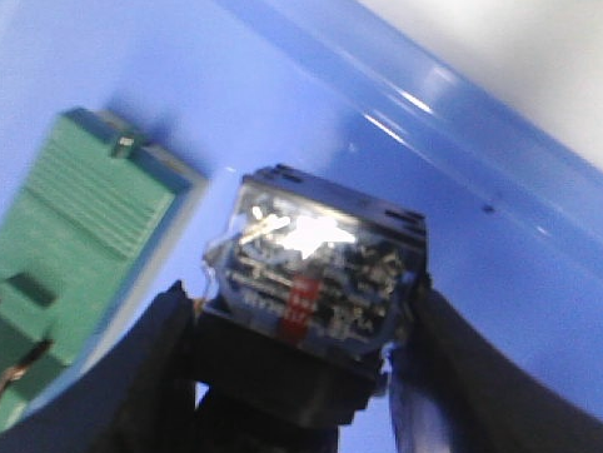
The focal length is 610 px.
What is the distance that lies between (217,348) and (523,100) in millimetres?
126

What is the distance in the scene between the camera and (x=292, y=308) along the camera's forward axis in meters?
0.106

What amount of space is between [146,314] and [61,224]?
97mm

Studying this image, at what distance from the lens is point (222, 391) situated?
108mm

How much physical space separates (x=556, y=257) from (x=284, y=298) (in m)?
0.115

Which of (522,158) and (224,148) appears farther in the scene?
(224,148)

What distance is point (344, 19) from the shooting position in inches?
6.37

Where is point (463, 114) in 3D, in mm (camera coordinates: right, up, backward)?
(42, 29, -160)

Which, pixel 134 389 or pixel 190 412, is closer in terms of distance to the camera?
pixel 134 389

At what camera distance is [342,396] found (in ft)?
0.343

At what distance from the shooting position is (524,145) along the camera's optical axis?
15.8 centimetres

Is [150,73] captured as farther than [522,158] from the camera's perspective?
Yes

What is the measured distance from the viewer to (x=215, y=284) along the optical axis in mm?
110

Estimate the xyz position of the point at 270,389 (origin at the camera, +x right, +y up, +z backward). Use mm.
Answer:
(-5, -27, -105)

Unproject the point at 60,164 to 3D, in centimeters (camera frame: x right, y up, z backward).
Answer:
(-7.4, 1.9, -18.7)

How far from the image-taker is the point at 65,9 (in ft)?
0.677

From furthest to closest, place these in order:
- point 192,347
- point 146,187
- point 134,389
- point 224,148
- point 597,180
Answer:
point 224,148, point 146,187, point 597,180, point 192,347, point 134,389

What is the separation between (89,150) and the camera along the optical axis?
0.603 ft

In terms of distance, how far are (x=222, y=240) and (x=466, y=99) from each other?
8.3 cm

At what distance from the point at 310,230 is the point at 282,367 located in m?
0.023

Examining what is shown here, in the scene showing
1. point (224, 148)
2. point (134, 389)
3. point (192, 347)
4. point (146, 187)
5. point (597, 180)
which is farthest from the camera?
point (224, 148)

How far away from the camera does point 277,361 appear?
106 mm
